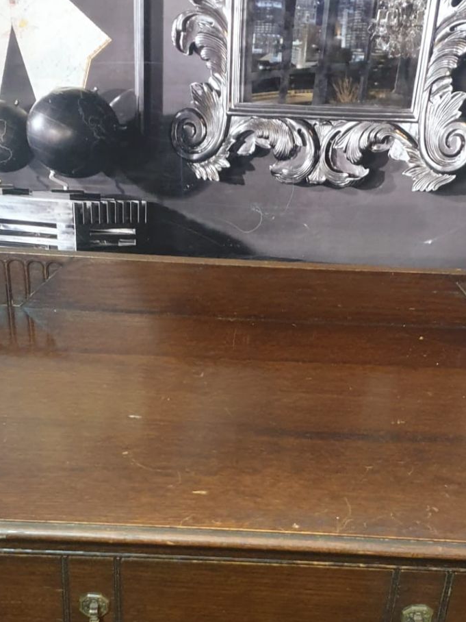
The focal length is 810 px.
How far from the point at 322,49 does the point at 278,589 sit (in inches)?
60.5

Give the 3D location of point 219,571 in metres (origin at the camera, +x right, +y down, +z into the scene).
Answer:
(-0.02, 0.41, 1.23)

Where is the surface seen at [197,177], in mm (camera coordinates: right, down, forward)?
(-102, -373, 2399)

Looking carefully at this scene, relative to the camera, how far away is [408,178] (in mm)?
2382

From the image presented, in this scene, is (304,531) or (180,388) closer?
(304,531)

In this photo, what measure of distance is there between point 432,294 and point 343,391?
17.7 inches

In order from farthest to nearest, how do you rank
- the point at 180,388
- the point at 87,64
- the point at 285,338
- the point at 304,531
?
1. the point at 87,64
2. the point at 285,338
3. the point at 180,388
4. the point at 304,531

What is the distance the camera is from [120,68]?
2321mm

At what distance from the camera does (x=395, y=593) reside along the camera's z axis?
49.0 inches

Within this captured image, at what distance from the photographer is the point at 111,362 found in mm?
1643

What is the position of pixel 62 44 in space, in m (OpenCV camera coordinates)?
(-0.46, -0.71, 2.31)

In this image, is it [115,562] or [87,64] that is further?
[87,64]

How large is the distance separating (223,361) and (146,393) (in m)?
0.22

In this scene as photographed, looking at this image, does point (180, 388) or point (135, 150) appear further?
point (135, 150)

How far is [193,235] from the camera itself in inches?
96.5

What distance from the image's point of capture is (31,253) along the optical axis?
1.85 m

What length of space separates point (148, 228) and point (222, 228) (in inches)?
8.6

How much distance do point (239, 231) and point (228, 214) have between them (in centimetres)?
6

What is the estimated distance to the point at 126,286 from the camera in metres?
1.90

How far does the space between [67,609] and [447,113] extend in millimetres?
1674

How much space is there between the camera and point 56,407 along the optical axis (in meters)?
1.45

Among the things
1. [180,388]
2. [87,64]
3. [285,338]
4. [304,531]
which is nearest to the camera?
[304,531]

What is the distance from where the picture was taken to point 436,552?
3.78 feet
